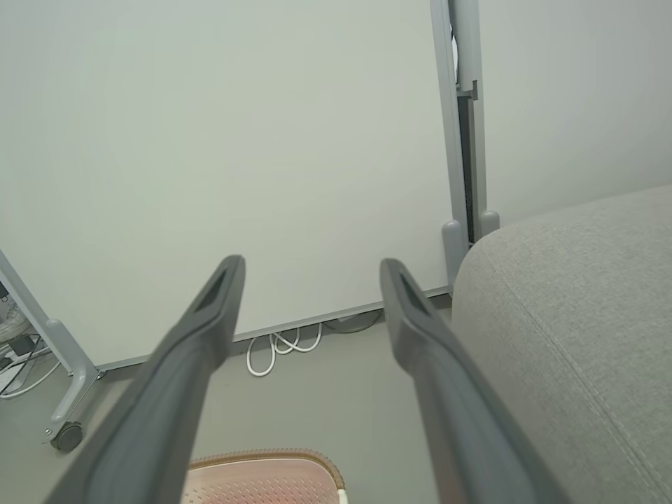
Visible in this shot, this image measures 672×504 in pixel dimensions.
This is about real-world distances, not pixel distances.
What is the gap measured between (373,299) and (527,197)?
0.385 m

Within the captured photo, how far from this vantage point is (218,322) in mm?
80

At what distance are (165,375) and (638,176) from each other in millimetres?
928

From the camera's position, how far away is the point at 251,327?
811 mm

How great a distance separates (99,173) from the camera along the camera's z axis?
615 mm

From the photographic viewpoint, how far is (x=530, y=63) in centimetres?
59.1

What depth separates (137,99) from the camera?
0.565 meters

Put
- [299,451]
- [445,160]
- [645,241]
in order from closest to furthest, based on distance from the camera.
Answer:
[645,241] < [299,451] < [445,160]

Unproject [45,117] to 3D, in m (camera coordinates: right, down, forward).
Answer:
(-0.520, -0.240, 0.563)

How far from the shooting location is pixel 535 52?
1.912ft

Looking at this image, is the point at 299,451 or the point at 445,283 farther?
the point at 445,283

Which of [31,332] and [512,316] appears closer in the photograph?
[512,316]

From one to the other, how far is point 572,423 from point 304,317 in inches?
24.14

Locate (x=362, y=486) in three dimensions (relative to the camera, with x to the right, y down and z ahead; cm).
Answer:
(4.2, 37.1, 53.8)

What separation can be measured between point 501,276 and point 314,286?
45.3 cm

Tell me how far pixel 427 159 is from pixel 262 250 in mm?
377

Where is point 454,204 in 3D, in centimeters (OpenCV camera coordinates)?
(23.9, -9.6, 70.6)

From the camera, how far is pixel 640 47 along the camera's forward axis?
58.8 cm

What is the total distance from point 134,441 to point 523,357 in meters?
0.331

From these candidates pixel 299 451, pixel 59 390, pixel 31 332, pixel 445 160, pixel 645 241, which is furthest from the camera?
pixel 31 332

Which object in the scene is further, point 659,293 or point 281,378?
point 281,378

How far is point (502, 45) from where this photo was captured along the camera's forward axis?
1.889ft

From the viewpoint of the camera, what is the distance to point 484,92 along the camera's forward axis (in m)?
0.610
